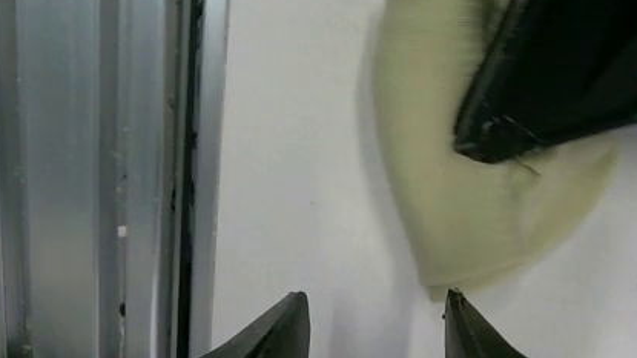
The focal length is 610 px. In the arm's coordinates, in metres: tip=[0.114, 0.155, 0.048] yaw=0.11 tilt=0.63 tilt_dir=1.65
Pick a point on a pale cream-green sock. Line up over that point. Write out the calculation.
Pale cream-green sock: pixel (481, 222)
Spot straight below the gripper: (377, 259)
Offset right in the picture ≈ 0.029 m
Offset up in the picture ≈ 0.017 m
Picture right, in the arm's axes = (cos(yaw), sin(yaw)) = (cos(0.11), sin(0.11)) = (0.994, 0.110)
Picture up, in the arm's axes = (-sin(yaw), cos(yaw)) = (-0.110, 0.994)
Move = offset right · picture right + offset up · picture up = 0.029 · (0.994, 0.110) + 0.017 · (-0.110, 0.994) = (0.027, 0.020) m
Target = tip + move = (0.114, 0.155) + (0.027, 0.020) = (0.141, 0.175) m
Length of the move = √(0.027² + 0.020²) = 0.034 m
Lined up already (within 0.02 m)? 0.034 ≥ 0.02, so no
